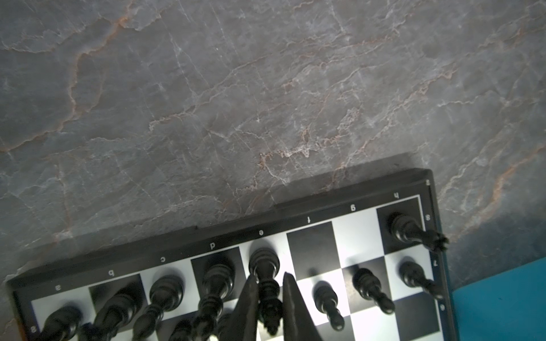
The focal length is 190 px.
Operator: Estimate the camera's range to point (275, 52). Give it in cm. Just the number.
Robot: 13.7
Operator: What distance is point (374, 191) from the camera at (cm)? Just the number.
Robot: 12.9
Operator: Tell me how far into the scene point (237, 328) sits, measured from the camera. Give it in cm. Just the number.
Robot: 6.1
